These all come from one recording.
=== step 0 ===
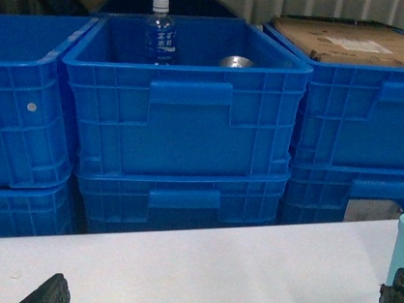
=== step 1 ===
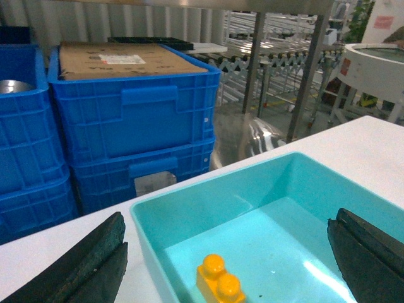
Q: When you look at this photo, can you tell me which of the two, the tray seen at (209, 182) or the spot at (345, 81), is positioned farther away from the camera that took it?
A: the spot at (345, 81)
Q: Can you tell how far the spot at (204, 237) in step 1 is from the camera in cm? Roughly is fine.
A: roughly 41 centimeters
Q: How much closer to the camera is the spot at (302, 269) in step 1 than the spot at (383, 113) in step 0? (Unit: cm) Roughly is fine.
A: 22 centimeters
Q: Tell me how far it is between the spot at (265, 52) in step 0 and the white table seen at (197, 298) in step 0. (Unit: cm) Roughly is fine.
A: roughly 45 centimeters
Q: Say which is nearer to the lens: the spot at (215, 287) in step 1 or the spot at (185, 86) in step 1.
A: the spot at (215, 287) in step 1
